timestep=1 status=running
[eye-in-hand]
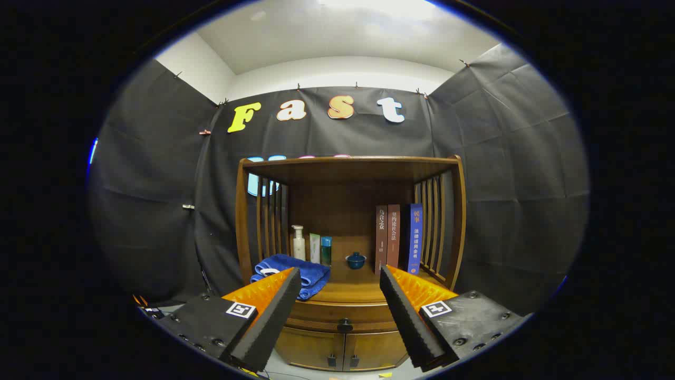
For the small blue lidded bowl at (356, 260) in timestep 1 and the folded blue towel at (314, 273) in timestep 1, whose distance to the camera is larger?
It's the small blue lidded bowl.
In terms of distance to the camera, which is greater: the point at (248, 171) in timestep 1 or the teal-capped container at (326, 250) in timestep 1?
The teal-capped container at (326, 250) in timestep 1 sits farther back.
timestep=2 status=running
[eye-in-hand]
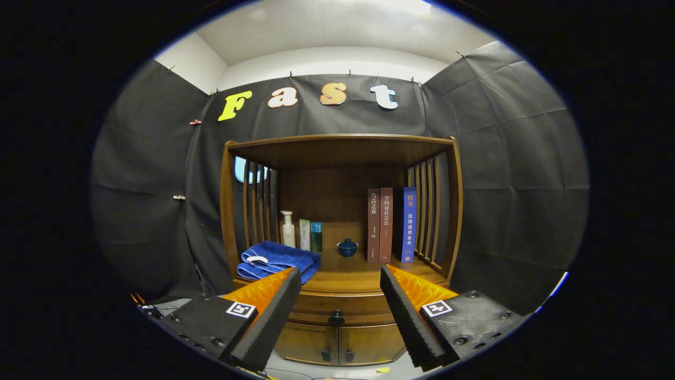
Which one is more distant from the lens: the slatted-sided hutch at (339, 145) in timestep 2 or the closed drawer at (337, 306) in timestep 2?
It's the slatted-sided hutch.
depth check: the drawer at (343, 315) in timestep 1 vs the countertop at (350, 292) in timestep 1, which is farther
The farther one is the countertop.
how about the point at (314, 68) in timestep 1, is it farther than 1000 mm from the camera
yep
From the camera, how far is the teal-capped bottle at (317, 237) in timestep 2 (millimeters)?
Depth: 563 mm.
